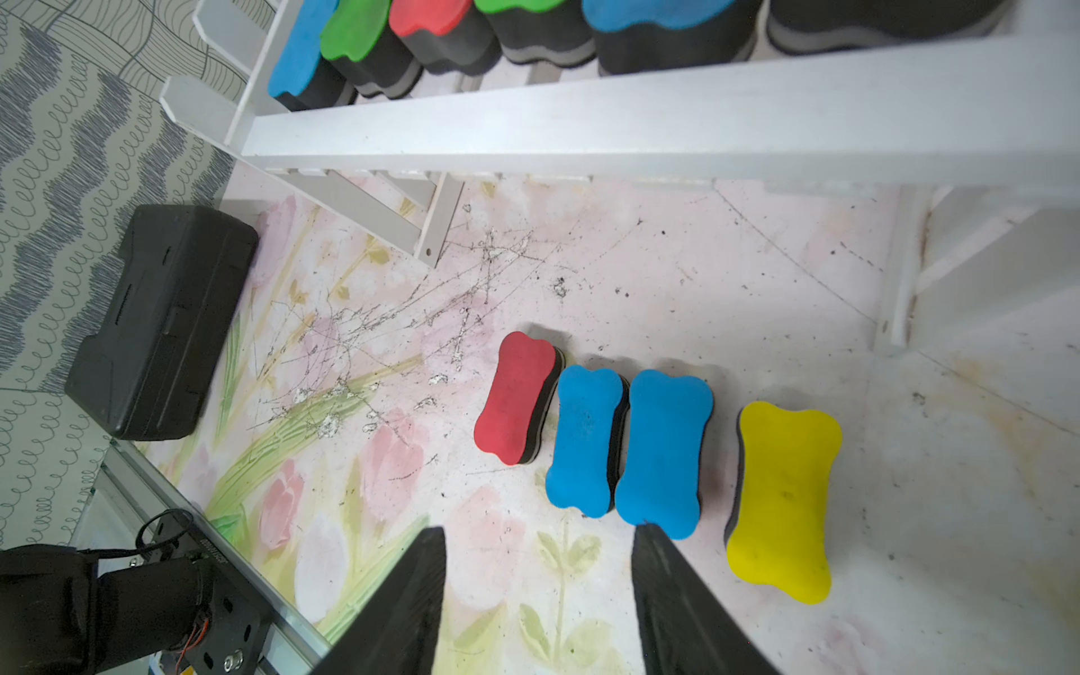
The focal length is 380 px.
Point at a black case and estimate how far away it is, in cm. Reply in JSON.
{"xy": [140, 376], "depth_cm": 36.9}
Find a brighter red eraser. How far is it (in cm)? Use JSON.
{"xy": [530, 361], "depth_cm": 22.8}
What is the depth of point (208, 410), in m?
0.41
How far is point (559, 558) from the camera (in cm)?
21.3
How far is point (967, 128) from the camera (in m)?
0.06
